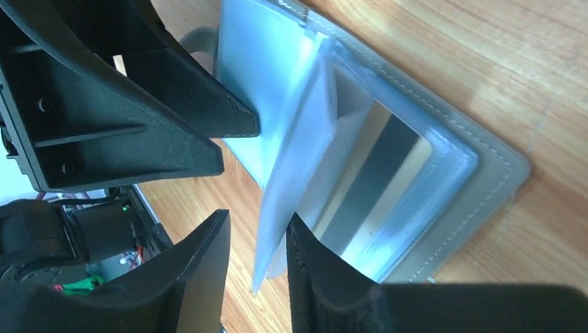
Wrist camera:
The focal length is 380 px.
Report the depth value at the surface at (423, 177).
13.5 cm

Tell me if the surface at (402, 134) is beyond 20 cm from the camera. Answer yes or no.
no

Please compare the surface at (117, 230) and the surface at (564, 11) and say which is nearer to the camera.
the surface at (564, 11)

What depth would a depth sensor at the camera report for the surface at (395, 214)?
15.1 cm

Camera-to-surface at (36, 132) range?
15.4 cm

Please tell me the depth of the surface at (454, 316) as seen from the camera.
3.2 cm

